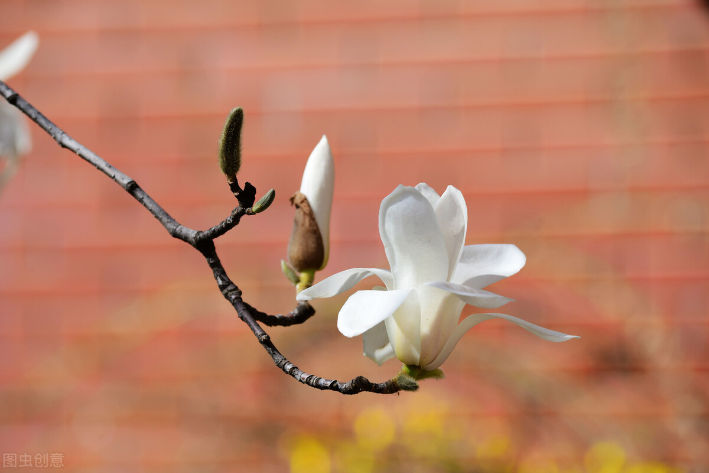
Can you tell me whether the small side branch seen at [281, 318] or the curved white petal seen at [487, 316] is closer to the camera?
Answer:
The curved white petal.
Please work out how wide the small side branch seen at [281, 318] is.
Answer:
0.6 centimeters.
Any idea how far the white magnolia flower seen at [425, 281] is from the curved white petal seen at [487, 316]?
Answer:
3.1 centimeters.
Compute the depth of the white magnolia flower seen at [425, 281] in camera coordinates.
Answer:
35.3 centimeters.
